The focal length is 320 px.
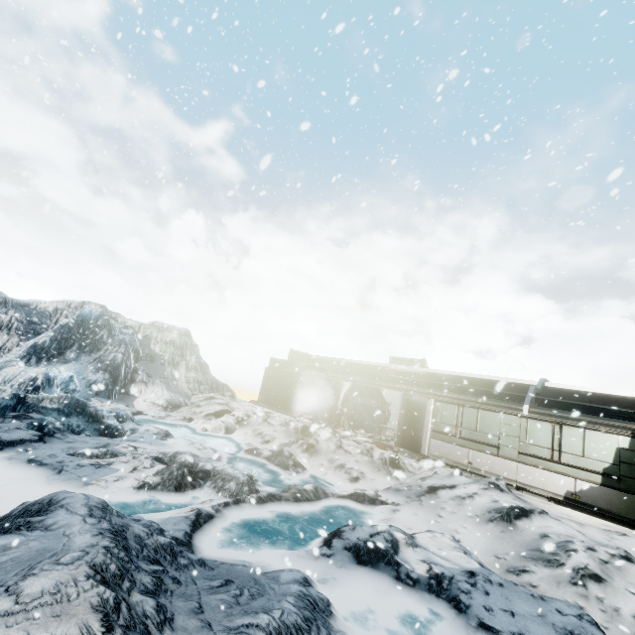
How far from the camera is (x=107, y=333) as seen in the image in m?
21.9

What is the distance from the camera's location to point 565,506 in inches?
442

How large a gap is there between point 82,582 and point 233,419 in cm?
1527

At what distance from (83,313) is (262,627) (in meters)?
24.1

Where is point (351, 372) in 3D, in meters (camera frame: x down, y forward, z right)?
(4.60, 26.55, 2.86)

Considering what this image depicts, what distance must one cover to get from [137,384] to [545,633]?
21379 mm

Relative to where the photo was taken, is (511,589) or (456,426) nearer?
(511,589)

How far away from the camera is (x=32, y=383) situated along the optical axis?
1436cm

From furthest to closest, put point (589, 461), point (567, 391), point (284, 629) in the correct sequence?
1. point (567, 391)
2. point (589, 461)
3. point (284, 629)

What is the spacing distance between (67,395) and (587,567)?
51.4 ft

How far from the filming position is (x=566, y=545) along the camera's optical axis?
7.53m

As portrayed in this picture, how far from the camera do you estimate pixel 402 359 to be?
78.5 feet

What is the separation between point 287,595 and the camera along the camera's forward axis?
4586mm

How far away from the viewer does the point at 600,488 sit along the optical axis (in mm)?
10750

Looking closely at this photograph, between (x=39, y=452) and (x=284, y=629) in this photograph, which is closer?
(x=284, y=629)

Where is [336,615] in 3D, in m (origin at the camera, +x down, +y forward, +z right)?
(4.66, 4.96, 0.30)

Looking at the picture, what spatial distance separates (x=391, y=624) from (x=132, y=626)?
4.51 metres

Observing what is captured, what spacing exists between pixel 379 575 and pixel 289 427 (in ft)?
34.6

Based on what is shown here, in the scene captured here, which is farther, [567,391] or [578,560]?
[567,391]

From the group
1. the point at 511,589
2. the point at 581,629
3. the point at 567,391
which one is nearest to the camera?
the point at 581,629

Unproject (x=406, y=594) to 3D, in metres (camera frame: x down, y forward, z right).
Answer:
(5.11, 5.85, 1.64)

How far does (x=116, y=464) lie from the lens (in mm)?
8516

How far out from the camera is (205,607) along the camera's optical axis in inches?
140
